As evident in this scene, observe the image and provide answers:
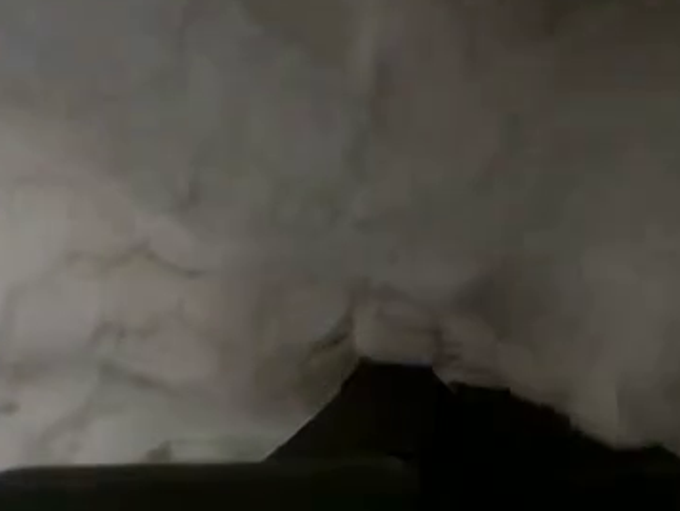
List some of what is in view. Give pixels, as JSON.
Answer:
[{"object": "white cloth", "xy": [391, 332]}]

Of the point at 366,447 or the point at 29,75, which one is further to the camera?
the point at 29,75

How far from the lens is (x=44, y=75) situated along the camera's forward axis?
119 millimetres

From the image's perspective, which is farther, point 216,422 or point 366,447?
point 216,422

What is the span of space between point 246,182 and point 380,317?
3.4 centimetres

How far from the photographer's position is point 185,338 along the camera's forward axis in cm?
10.8

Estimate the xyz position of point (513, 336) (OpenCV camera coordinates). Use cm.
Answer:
(3.0, 1.4, 10.6)

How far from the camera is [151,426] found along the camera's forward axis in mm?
111

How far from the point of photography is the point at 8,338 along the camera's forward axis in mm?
111

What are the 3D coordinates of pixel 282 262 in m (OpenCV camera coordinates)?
(-0.010, 0.001, 0.109)

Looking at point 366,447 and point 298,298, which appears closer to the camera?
point 366,447

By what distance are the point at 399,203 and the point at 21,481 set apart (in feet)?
0.266

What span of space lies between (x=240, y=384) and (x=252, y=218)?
0.094ft

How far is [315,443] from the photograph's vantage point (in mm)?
65

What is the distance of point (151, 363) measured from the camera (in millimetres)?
108

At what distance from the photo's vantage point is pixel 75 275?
0.366ft

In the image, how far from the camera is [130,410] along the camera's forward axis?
110mm
